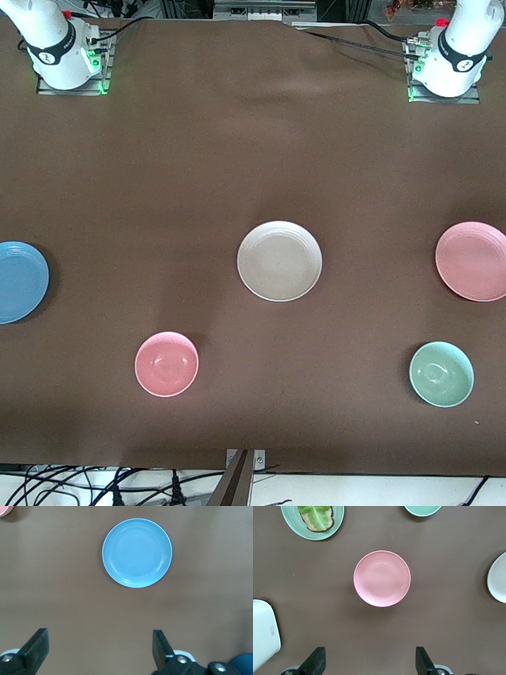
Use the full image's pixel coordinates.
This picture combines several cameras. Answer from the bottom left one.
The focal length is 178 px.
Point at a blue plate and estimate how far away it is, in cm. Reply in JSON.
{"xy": [137, 552], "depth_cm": 52.6}
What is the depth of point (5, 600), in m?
0.577
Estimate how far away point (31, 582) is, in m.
0.561
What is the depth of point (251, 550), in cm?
50.8
